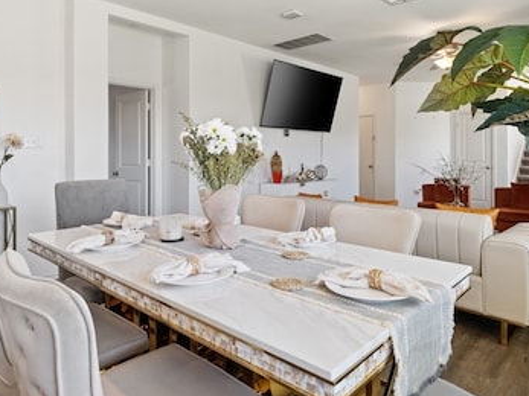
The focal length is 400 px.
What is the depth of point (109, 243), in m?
1.794
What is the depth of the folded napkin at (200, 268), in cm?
137.6
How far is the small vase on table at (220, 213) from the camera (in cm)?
177.8
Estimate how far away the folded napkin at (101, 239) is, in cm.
182.0
